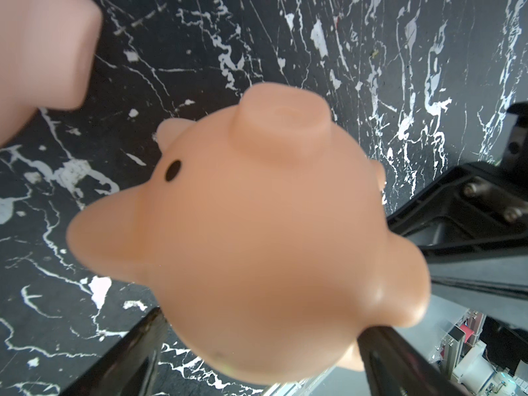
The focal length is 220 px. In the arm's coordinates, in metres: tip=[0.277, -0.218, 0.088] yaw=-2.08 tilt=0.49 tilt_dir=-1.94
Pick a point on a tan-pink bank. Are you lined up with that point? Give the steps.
Tan-pink bank: pixel (241, 194)
Where the gripper would land: (213, 230)
Gap right in the image ≈ -0.011 m, after correcting for the viewing angle (in raw pixels, the point is right of the landing spot)
Gap up in the image ≈ 0.060 m
Image right, in the arm's axes = (cos(yaw), sin(yaw)) = (cos(-2.08), sin(-2.08)) = (-0.487, -0.873)
Image up, in the arm's axes = (-sin(yaw), cos(yaw)) = (0.873, -0.487)
Move = gap right · image right + gap up · image up = -0.011 · (-0.487, -0.873) + 0.060 · (0.873, -0.487) = (0.058, -0.020) m
Goal = tip + move = (0.277, -0.218) + (0.058, -0.020) = (0.335, -0.238) m
Length of the move = √(0.058² + (-0.020)²) = 0.061 m
Lined up (within 0.02 m)? 0.061 ≥ 0.02, so no
